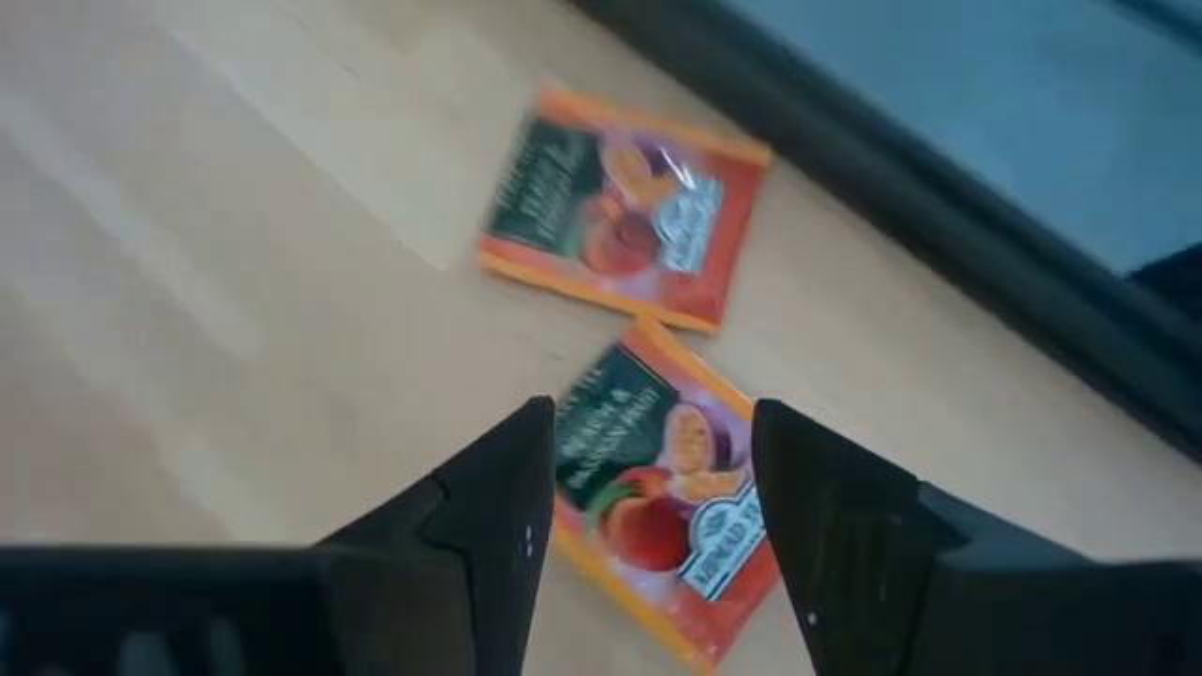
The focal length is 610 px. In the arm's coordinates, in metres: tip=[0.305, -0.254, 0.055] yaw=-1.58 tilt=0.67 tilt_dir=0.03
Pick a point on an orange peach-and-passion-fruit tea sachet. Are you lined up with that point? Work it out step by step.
Orange peach-and-passion-fruit tea sachet: at (628, 190)
Where the gripper would land, going straight down: (646, 469)
Error right in the image ~ -0.005 m
Error up in the image ~ 0.083 m
Image right, in the arm's axes = (cos(yaw), sin(yaw)) = (cos(-1.58), sin(-1.58)) = (-0.009, -1.000)
Image up, in the arm's axes = (-sin(yaw), cos(yaw)) = (1.000, -0.009)
Move = error right * image right + error up * image up = -0.005 * (-0.009, -1.000) + 0.083 * (1.000, -0.009) = (0.083, 0.004) m
New position = tip + move = (0.305, -0.254) + (0.083, 0.004) = (0.388, -0.250) m
Distance to move = sqrt(0.083**2 + 0.004**2) = 0.083 m
Lined up (within 0.02 m)? 0.083 >= 0.02, so no
